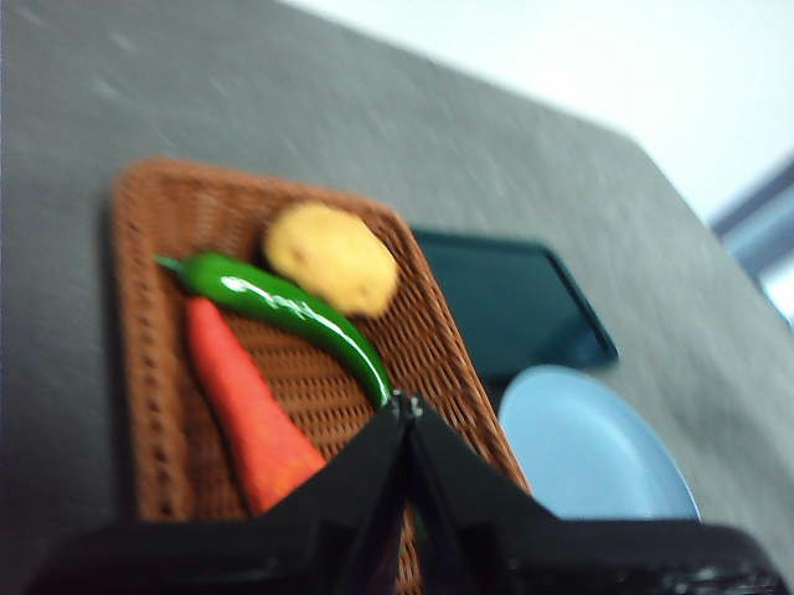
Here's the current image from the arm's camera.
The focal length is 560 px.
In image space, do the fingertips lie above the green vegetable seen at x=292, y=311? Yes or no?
no
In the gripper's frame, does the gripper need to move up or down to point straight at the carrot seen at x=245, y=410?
down
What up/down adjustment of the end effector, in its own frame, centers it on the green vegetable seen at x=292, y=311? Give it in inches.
2.1 inches down
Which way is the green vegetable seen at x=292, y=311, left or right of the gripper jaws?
left
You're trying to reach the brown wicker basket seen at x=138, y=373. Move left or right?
left
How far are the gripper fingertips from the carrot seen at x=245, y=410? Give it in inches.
6.7 inches
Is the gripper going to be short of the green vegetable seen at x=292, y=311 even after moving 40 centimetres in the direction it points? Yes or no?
no
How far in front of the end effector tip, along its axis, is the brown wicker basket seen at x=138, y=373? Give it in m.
0.098 metres
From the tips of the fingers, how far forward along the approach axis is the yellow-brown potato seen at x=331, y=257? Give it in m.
0.213 metres
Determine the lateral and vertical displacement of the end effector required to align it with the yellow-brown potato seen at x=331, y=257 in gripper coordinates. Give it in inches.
1.8 inches left / 0.9 inches down
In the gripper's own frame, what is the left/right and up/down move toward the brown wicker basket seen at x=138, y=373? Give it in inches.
4.5 inches left / 1.7 inches down
